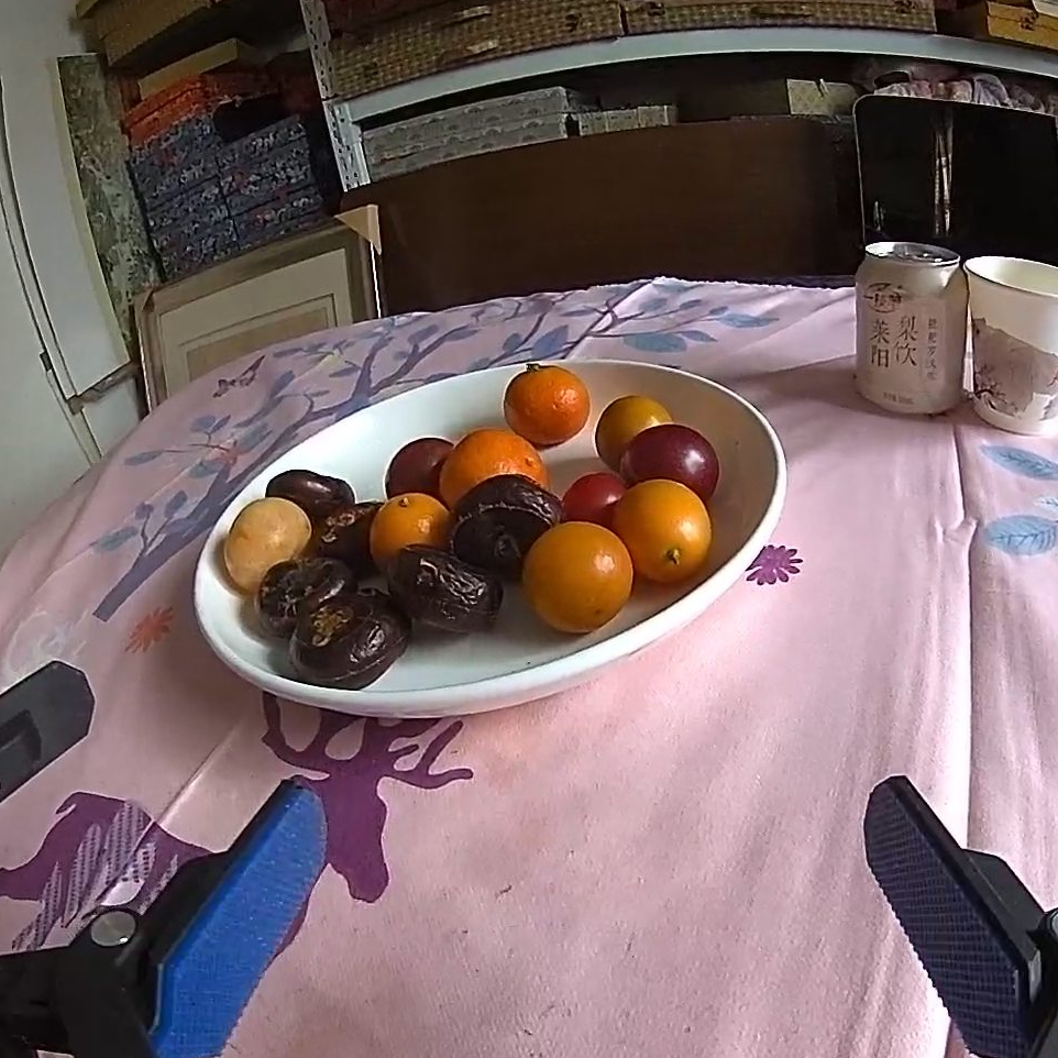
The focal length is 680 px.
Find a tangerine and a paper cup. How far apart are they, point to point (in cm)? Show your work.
Tangerine: at (577, 577), depth ~ 21.8 cm
Paper cup: at (1029, 310), depth ~ 25.8 cm
Offset across the image ~ 25.2 cm
Depth offset = 25.8 - 21.8 = 4.0 cm
Straight-line distance = sqrt(offset across the image**2 + depth offset**2) = sqrt(25.2**2 + 4.0**2) = 25.5 cm
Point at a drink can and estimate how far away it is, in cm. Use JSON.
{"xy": [907, 285], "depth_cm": 29.5}
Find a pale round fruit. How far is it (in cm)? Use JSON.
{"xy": [272, 528], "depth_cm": 25.7}
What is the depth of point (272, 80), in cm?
121.0
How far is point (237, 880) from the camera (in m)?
0.078
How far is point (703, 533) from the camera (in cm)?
23.2
